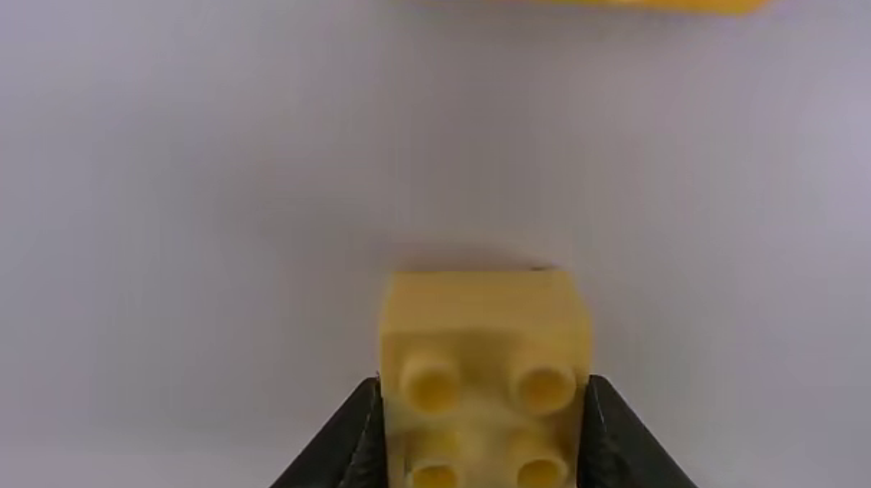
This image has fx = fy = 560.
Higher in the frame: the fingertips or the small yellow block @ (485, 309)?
the small yellow block @ (485, 309)
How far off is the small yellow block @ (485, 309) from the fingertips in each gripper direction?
0.1 inches to the right, 0.8 inches up, 0.0 inches back
